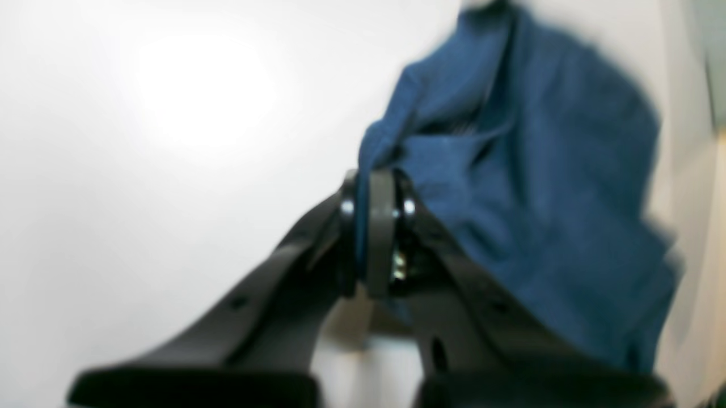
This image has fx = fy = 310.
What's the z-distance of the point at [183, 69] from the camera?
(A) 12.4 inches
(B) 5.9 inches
(B) 5.9 inches
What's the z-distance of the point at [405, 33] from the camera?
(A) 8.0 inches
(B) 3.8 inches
(A) 8.0 inches
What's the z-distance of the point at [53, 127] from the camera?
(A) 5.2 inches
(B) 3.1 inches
(A) 5.2 inches
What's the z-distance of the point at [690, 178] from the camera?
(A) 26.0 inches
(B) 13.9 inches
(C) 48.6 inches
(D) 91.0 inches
(B) 13.9 inches
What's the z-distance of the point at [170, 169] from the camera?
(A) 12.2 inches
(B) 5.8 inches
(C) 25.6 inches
(B) 5.8 inches
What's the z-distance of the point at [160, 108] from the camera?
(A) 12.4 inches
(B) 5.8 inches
(B) 5.8 inches
